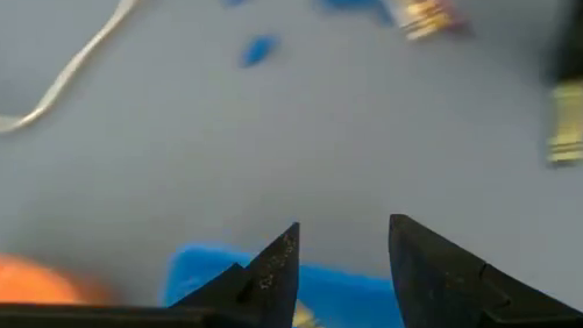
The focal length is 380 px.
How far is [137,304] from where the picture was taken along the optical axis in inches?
9.04

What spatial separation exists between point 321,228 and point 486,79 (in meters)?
0.155

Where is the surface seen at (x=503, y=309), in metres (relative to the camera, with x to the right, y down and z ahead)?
(0.033, 0.023, 0.057)

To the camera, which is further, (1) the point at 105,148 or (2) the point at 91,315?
(1) the point at 105,148

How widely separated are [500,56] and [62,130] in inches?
12.02

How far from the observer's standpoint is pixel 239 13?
0.269m

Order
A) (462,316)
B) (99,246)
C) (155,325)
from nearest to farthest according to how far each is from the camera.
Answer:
(155,325) < (462,316) < (99,246)

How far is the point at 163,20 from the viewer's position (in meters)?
0.268

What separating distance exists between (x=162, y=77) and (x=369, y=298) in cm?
19.8

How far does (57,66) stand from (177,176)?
11.5 centimetres

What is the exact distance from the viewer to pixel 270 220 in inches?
9.44

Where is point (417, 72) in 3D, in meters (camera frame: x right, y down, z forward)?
(0.087, -0.063, 0.260)

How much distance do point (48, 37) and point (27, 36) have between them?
0.015 metres

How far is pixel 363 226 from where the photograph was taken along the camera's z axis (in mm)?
239

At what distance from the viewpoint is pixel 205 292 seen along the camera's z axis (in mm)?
63

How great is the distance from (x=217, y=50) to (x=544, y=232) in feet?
0.817

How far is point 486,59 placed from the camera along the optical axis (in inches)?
10.30

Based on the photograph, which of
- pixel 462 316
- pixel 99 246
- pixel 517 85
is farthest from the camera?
pixel 517 85

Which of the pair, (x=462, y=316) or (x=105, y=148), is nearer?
(x=462, y=316)

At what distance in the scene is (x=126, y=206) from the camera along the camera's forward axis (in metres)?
0.242

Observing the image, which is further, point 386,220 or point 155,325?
point 386,220

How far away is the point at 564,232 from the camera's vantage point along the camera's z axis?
0.779 ft

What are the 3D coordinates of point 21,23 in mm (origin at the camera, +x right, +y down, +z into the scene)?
(-189, -98, 267)
